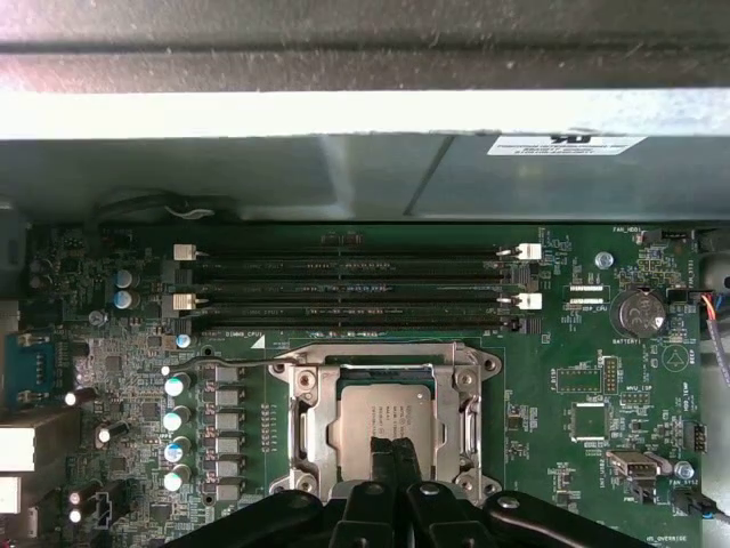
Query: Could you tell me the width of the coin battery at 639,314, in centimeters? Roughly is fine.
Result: 2 cm or so.
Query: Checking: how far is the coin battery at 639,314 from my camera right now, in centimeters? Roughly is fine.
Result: Looks like 20 cm.
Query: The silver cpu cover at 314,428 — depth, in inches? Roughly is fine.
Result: 8 in from the camera.
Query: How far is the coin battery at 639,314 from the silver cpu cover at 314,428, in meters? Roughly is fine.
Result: Somewhere around 0.15 m.
